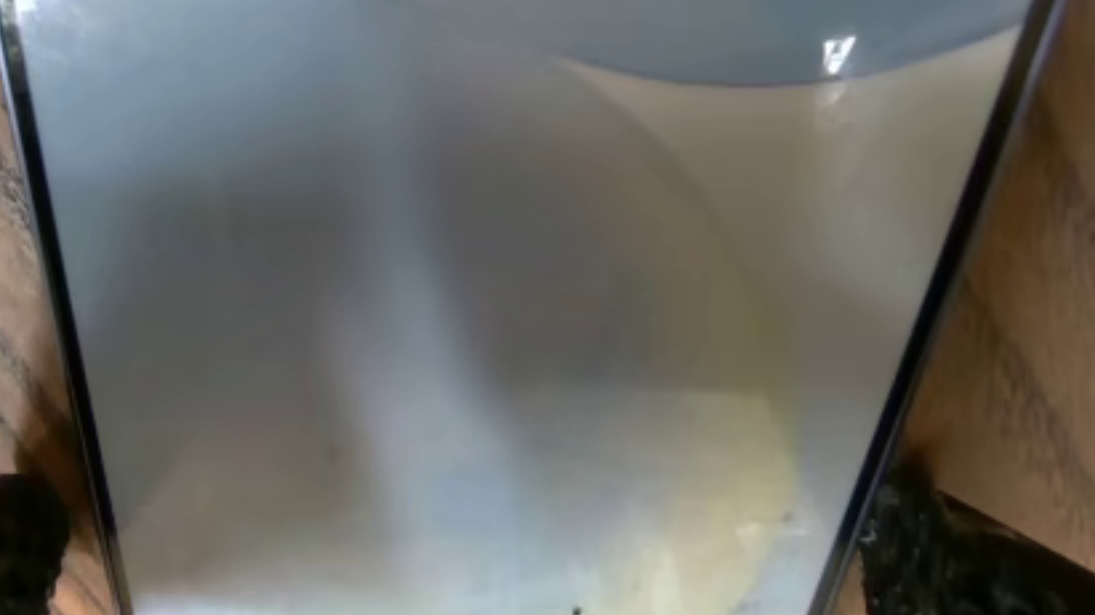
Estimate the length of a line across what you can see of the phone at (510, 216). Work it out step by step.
True size ≈ 8.4 cm
Edges: (35, 216), (973, 216)
Apparent size = 973 - 35 = 938 px
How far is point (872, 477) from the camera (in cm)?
9.1
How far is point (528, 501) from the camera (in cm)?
9.1
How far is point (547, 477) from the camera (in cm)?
8.9
